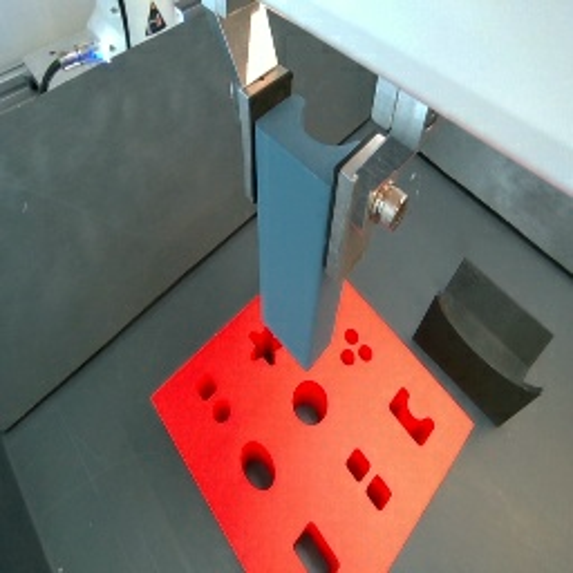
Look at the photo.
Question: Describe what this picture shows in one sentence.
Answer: A metal gripper holds a long blue-grey block with a curved notch above a red board with variously shaped holes, with a dark curved block lying nearby on a grey surface.

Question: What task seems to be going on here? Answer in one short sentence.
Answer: A robot seems to be fitting a shaped block into a matching hole in a board.

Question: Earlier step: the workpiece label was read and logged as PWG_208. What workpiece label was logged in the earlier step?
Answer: PWG_208

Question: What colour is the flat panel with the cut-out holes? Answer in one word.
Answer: Red

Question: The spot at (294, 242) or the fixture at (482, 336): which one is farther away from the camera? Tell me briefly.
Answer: The fixture.

